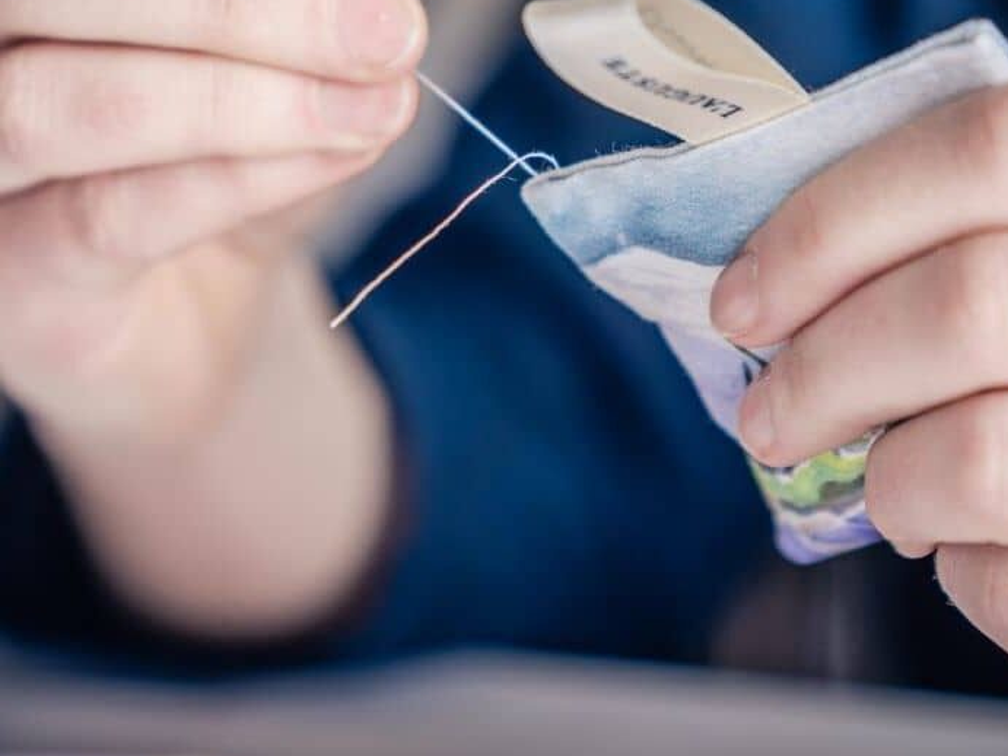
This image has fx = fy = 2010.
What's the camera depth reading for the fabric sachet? 243 millimetres
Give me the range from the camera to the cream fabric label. 231 millimetres
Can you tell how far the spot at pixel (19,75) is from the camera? 271 millimetres
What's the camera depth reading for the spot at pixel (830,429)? 246 millimetres
